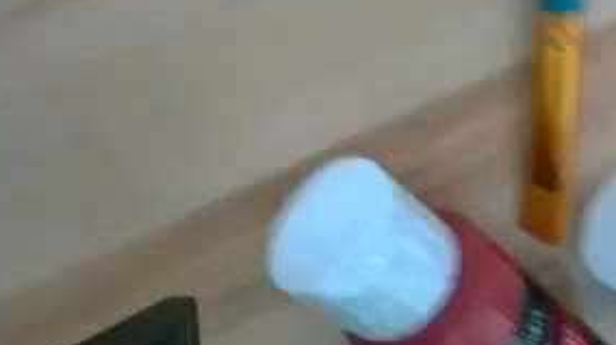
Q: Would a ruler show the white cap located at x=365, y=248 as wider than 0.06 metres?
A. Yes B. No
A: B
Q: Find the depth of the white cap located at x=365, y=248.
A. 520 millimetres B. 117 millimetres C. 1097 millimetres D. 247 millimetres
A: B
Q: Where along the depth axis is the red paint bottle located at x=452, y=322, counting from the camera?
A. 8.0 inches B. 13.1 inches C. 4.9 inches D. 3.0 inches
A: C
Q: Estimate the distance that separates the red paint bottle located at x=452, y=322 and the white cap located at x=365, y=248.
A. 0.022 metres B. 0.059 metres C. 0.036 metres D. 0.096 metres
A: A
